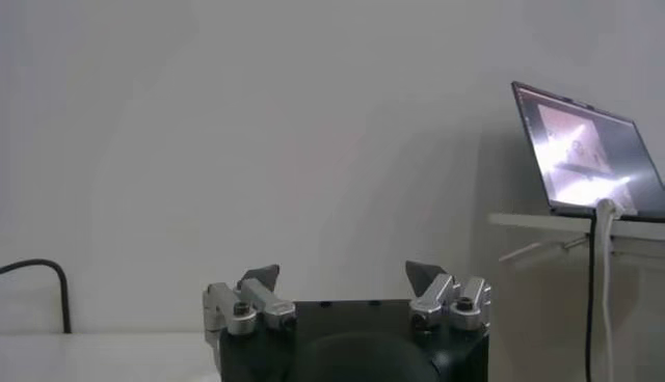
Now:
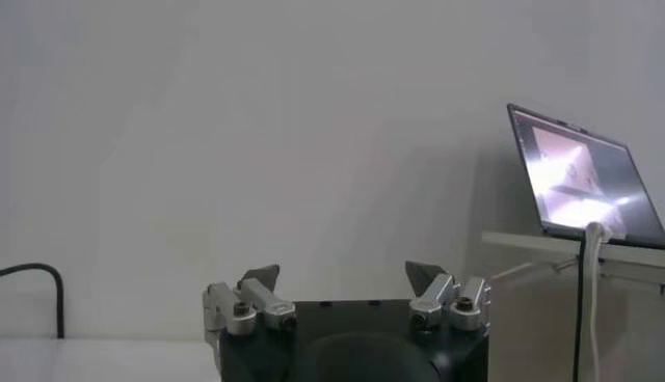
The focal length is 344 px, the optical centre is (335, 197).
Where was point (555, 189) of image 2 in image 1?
[562, 167]
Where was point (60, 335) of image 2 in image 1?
[66, 330]
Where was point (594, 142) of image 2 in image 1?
[601, 118]
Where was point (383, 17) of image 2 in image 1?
out of view
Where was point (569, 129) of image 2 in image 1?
[576, 105]
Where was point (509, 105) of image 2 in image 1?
[514, 83]
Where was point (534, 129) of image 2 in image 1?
[540, 106]
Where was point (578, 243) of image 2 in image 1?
[588, 221]
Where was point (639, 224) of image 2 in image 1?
[648, 200]
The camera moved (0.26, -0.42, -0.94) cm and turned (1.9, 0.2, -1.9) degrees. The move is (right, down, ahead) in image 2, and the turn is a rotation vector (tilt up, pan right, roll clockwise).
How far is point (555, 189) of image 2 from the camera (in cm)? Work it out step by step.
Match in image 1: (562, 167)
Lens distortion: small
Corrected for the turn = (562, 167) rotated by (-1.9, -0.2, 1.9) degrees = (561, 186)
Disparity in x = 561 - 555 = 6 px, too small to triangulate
Estimated depth: about 56.6 cm
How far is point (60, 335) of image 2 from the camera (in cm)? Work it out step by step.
Match in image 1: (66, 330)
Lens distortion: small
Corrected for the turn = (66, 330) rotated by (-1.9, -0.2, 1.9) degrees = (56, 334)
Disparity in x = 56 - 60 = -4 px, too small to triangulate
Estimated depth: about 45.0 cm
